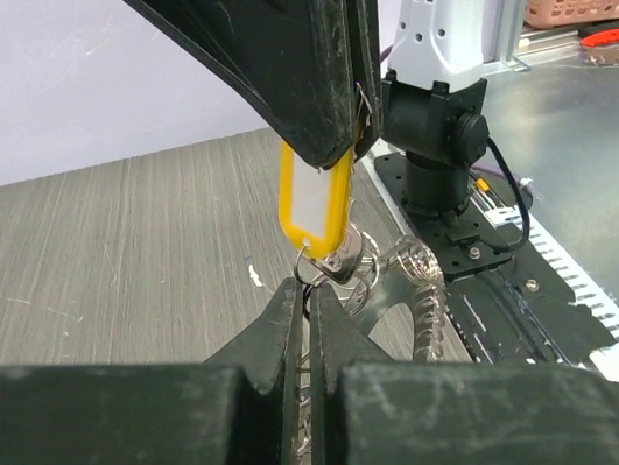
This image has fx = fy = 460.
From where this photo was taken, how far away is the yellow-tagged key seen at (316, 205)? 12 centimeters from the camera.
please estimate depth for the spot at (398, 333) 37 centimeters.
How far do you reckon the spot at (543, 296) is from the yellow-tagged key seen at (316, 205)? They're about 33 centimeters apart.
